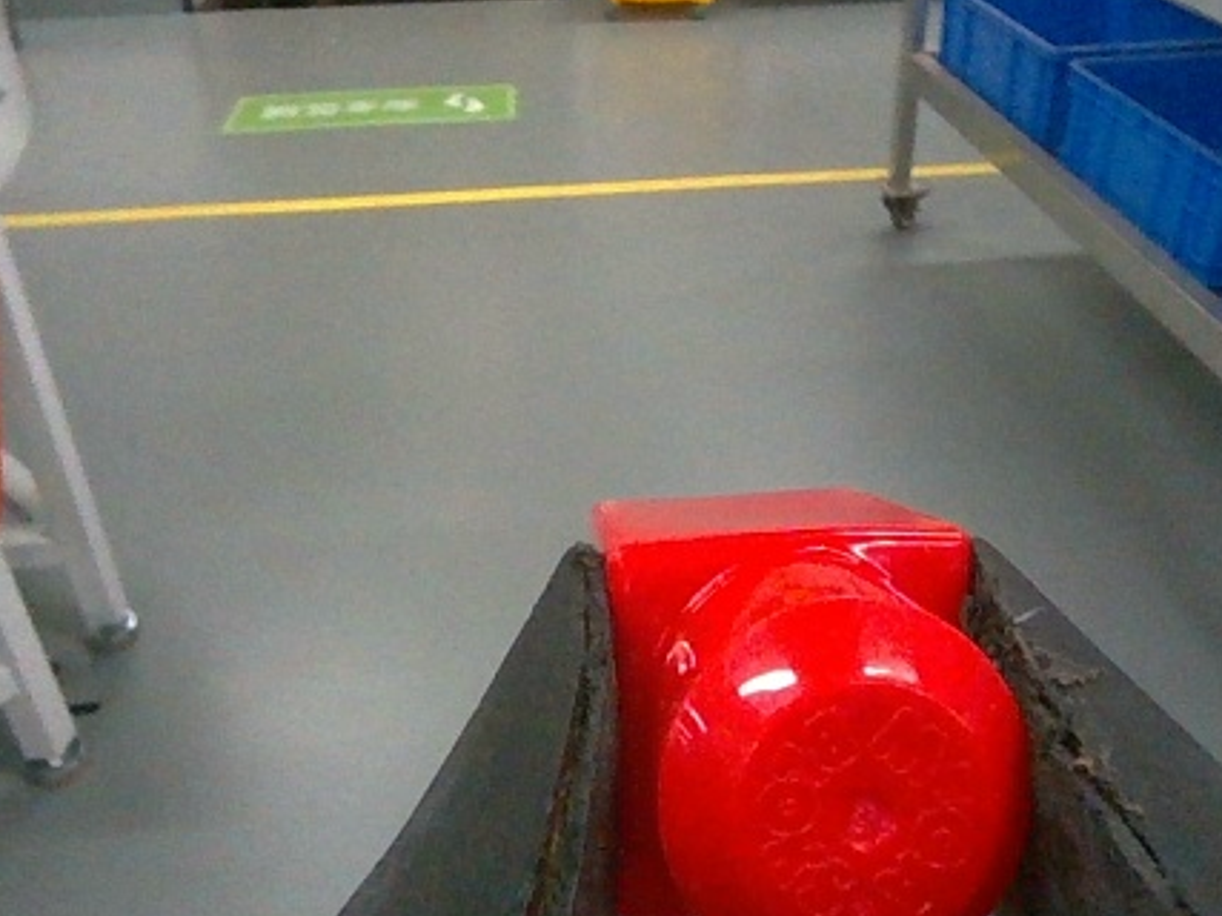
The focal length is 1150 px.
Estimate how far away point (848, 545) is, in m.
0.092
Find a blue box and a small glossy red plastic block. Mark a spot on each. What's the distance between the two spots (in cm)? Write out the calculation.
Blue box: pixel (1174, 141), depth ≈ 148.5 cm
Small glossy red plastic block: pixel (825, 788), depth ≈ 7.1 cm
Difference in the image plane ≈ 73.2 cm
Depth difference = 148.5 − 7.1 = 141.4 cm
Total distance = √(difference in the image plane² + depth difference²) = √(73.2² + 141.4²) = 159.2 cm
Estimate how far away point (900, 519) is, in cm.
9.6
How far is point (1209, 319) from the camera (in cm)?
138.9
